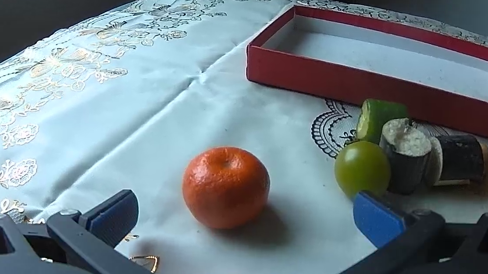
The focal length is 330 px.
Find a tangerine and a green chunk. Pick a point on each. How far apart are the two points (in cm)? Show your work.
Tangerine: pixel (225, 180), depth: about 15.3 cm
Green chunk: pixel (376, 113), depth: about 21.5 cm
Gap across the image: about 10.5 cm
Depth gap = 21.5 - 15.3 = 6.2 cm
Total distance = sqrt(gap across the image^2 + depth gap^2) = sqrt(10.5^2 + 6.2^2) = 12.2 cm
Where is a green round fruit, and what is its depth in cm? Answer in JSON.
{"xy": [361, 166], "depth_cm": 17.0}
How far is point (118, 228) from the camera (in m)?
0.116
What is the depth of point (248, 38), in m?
0.403
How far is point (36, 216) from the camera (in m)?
0.153
